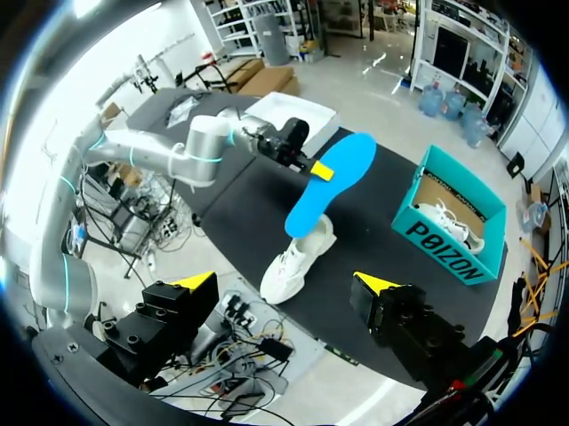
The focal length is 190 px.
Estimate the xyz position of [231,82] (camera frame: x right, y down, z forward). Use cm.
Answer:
(-71.3, -166.4, 198.1)

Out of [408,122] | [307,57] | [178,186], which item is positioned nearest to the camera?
[178,186]

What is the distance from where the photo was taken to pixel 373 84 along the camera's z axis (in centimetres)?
207.4

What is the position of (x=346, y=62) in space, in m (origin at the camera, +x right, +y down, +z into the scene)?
(1.087, -2.657, 2.512)

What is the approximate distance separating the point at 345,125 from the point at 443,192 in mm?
1511

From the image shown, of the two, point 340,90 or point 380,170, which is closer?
point 380,170

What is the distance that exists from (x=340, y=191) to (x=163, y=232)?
1.86 metres

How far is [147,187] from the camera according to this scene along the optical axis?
1.87 meters

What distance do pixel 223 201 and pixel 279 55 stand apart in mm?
3473

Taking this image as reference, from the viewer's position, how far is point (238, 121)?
1.444ft

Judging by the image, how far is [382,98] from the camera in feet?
6.25

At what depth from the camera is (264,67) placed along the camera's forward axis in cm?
236.0

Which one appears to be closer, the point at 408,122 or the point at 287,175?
the point at 287,175

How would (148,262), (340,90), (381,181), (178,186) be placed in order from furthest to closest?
(340,90), (148,262), (178,186), (381,181)

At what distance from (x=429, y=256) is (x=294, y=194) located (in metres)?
0.52

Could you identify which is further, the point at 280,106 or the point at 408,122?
the point at 408,122

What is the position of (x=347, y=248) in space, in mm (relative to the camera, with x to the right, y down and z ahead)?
(184, 120, 541)

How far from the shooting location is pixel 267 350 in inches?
37.18

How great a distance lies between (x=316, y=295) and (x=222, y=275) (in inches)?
41.95

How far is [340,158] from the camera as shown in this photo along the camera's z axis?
0.35 m

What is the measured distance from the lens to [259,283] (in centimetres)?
54.7

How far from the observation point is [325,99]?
2050 mm

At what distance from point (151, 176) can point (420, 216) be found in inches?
104.21
